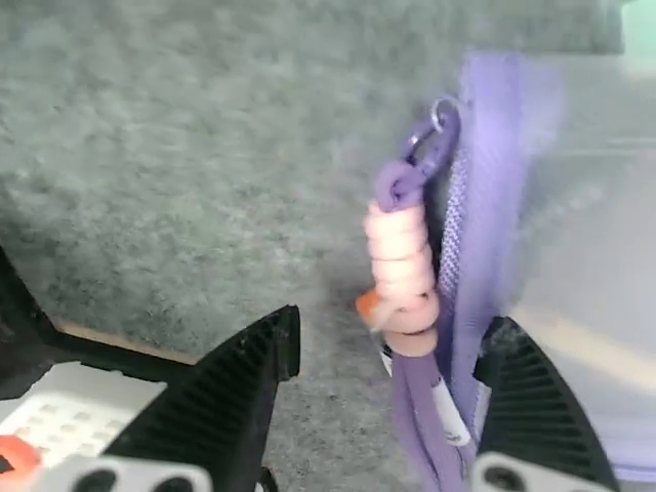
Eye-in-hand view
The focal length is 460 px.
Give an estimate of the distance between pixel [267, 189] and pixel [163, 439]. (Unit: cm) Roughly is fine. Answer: 7 cm
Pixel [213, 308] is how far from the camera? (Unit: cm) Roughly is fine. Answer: 15 cm
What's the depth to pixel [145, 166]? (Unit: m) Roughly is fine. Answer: 0.13 m
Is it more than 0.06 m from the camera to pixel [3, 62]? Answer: Yes
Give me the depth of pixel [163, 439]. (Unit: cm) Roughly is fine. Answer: 8 cm
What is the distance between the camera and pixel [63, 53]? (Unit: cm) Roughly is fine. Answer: 11 cm
